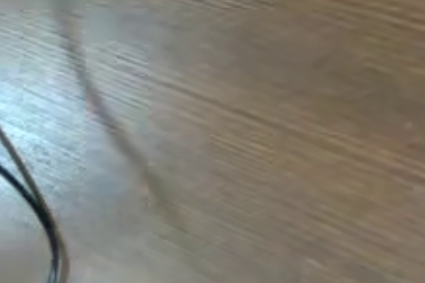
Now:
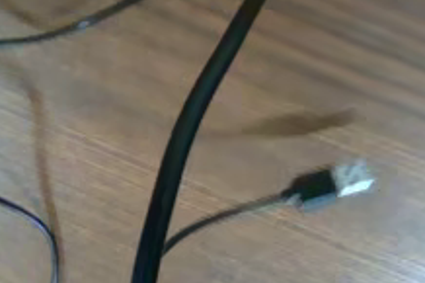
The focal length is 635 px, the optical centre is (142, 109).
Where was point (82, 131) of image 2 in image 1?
[136, 63]
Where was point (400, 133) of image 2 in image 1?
out of view
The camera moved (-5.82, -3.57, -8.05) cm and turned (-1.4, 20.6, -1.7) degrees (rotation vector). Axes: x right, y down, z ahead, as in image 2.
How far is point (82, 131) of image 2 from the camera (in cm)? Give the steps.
Match in image 1: (136, 63)
Lens distortion: small
With the camera's turn undone = (136, 63) rotated by (1.4, -20.6, 1.7) degrees = (-102, 40)
Parallax in x = -102 − 82 = -184 px
Pixels from centre = -102 − 142 = -244 px
Depth = (focal length × move right − pixels from centre × move ahead) / parallax = (635 × (-5.82) − (-244) × (-8.05)) / (-184) = (-3695.7 − 1964.2) / (-184) = -5659.9 / (-184) = 30.8 cm
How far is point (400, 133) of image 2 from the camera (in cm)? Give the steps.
Match in image 1: out of view, so can't triangulate
Depth ≈ 26.7 cm
